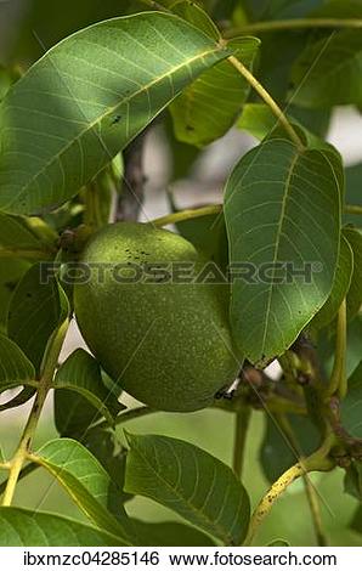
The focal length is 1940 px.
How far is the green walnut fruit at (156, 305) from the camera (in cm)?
46.7
